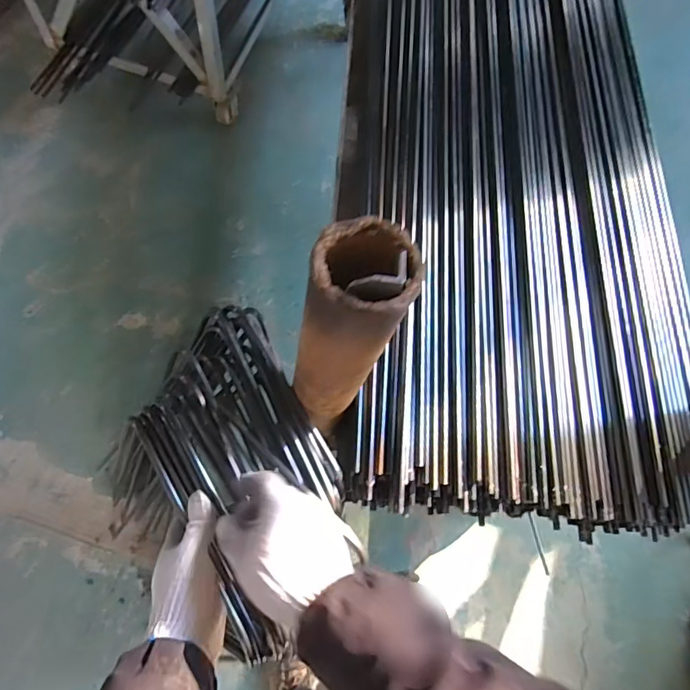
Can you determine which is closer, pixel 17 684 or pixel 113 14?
pixel 17 684

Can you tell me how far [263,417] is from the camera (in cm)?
61.7

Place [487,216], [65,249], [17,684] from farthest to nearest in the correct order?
[65,249] → [17,684] → [487,216]

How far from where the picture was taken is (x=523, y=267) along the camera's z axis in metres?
0.731

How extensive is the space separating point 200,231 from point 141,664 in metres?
1.378

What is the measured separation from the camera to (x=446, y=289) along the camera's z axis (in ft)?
2.341

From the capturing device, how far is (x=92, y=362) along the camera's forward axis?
1.346 metres

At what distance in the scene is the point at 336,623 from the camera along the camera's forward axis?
351mm

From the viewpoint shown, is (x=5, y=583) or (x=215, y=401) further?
(x=5, y=583)

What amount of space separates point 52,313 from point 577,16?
5.048 ft

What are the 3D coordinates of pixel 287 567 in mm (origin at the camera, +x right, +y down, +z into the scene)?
(-48, 186, 397)

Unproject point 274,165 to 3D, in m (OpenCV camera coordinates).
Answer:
(-0.251, -0.640, 1.686)

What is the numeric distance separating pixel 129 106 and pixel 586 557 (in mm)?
1979

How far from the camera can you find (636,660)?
4.200ft

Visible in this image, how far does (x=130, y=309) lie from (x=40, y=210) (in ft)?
1.662

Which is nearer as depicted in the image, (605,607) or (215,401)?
(215,401)

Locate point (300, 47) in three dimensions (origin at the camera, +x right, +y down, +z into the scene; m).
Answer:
(-0.185, -1.240, 1.973)

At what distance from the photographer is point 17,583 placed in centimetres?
113.9

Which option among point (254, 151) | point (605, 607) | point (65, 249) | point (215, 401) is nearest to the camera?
point (215, 401)

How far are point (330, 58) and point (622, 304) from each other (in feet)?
5.514

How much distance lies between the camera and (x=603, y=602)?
129.5 cm

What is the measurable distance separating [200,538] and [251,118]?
1639 mm

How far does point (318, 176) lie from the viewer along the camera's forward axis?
1.700 metres
